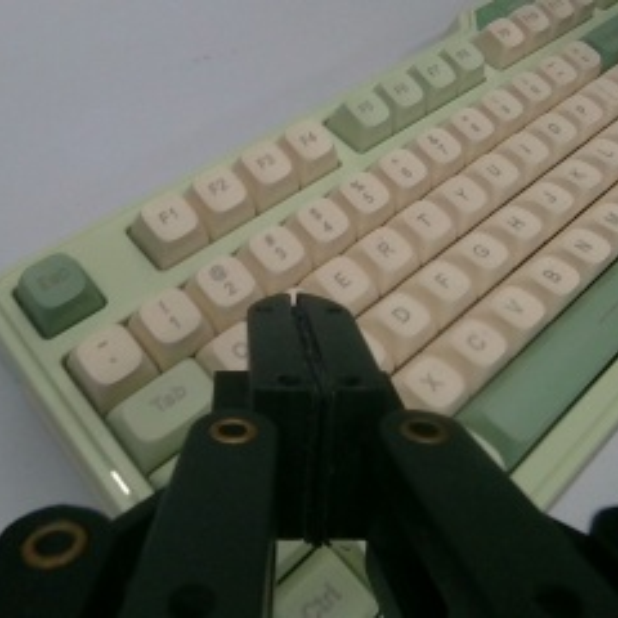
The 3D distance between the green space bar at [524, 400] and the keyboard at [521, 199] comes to 0.08 metres.
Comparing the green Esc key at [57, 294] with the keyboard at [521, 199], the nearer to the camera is the green Esc key.
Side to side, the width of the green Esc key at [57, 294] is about 0.02 metres.
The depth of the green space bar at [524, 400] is 0.14 metres.
